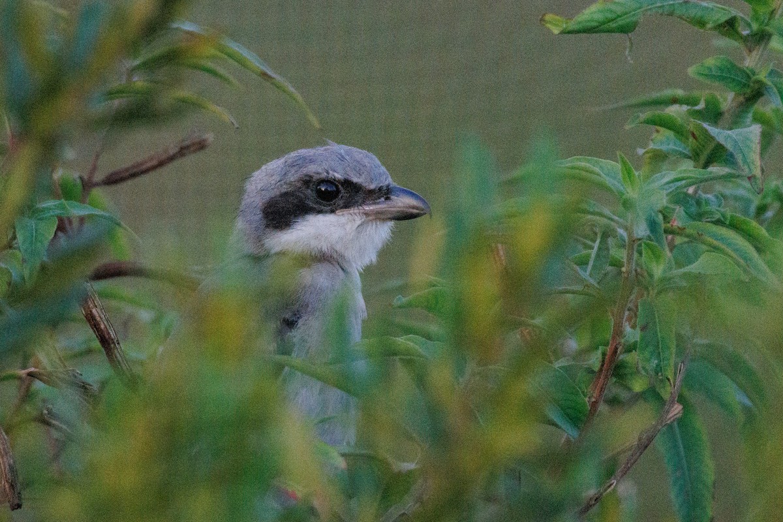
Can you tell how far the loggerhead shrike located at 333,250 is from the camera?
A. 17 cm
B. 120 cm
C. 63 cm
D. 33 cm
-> D. 33 cm
